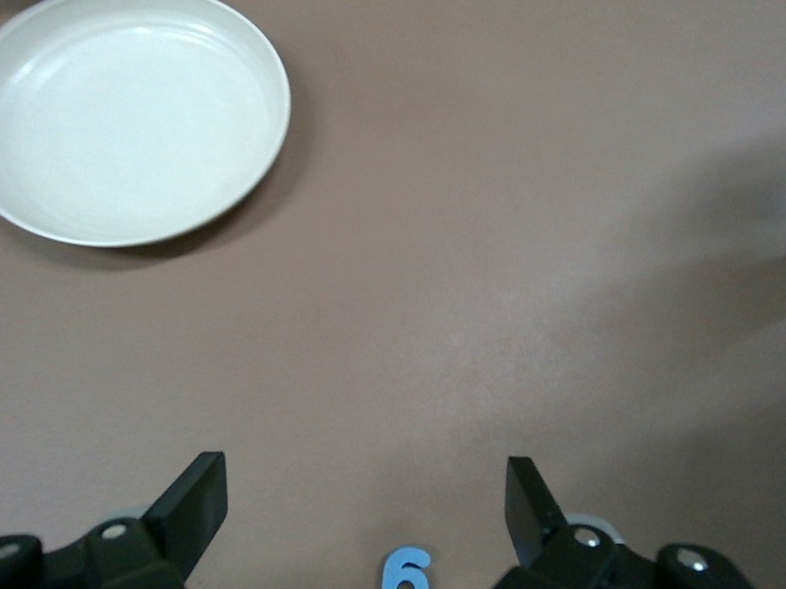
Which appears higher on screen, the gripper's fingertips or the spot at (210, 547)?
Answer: the gripper's fingertips
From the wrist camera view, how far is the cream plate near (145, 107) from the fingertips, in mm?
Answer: 295 mm
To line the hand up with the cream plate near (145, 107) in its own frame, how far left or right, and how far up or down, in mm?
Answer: 161 mm to the left; 179 mm up
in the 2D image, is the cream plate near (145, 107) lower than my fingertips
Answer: no
